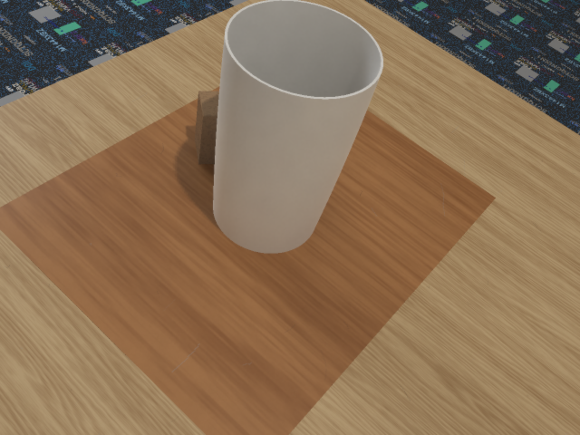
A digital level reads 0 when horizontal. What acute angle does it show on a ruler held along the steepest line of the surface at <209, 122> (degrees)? 90°
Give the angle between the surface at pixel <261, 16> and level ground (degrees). 90°
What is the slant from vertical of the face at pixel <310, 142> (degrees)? 1°
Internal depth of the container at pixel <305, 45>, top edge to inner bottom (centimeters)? 17.7 cm
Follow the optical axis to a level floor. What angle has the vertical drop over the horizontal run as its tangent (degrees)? 50°
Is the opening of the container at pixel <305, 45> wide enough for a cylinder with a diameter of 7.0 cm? yes
